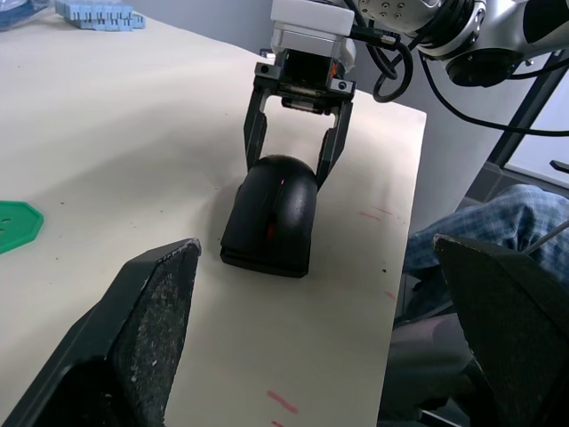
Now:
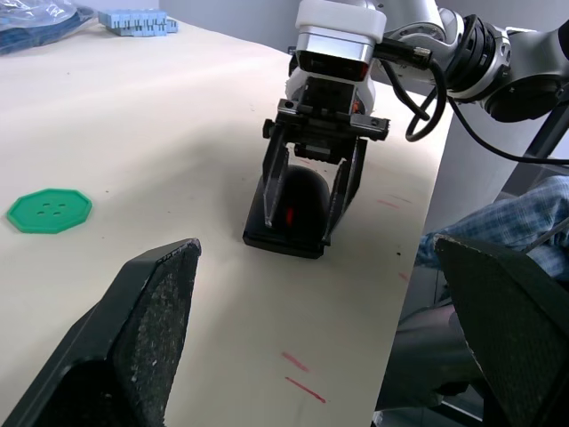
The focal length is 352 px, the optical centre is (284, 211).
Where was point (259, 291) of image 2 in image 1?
[238, 318]
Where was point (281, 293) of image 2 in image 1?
[263, 319]
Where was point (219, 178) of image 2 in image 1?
[191, 187]
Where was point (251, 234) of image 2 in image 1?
[229, 251]
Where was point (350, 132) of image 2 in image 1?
moved
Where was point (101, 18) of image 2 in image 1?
[59, 8]
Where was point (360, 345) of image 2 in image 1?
[351, 376]
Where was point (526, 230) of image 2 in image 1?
[492, 237]
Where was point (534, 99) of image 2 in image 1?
moved
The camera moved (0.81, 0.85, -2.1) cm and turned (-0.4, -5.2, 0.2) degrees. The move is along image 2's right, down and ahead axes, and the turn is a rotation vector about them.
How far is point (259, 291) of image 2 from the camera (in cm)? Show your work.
Same point in image 1: (238, 318)
Lens distortion: small
With the camera's turn undone = (238, 318) rotated by (0.4, 5.2, -0.2) degrees = (271, 315)
Shift in y = 315 - 291 = 24 px
Pixels from centre = 315 - 211 = 104 px
Depth = (focal length × move down - pixels from centre × move ahead) / shift = (352 × 0.85 - 104 × (-2.1)) / 24 = (299.2 - (-218.4)) / 24 = 517.6 / 24 = 21.6 cm
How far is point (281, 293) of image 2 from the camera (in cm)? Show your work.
Same point in image 1: (263, 319)
Lens distortion: small
With the camera's turn undone = (263, 319) rotated by (0.4, 5.2, -0.2) degrees = (295, 316)
Shift in y = 316 - 293 = 23 px
Pixels from centre = 316 - 211 = 105 px
Depth = (focal length × move down - pixels from centre × move ahead) / shift = (352 × 0.85 - 105 × (-2.1)) / 23 = (299.2 - (-220.5)) / 23 = 519.7 / 23 = 22.6 cm
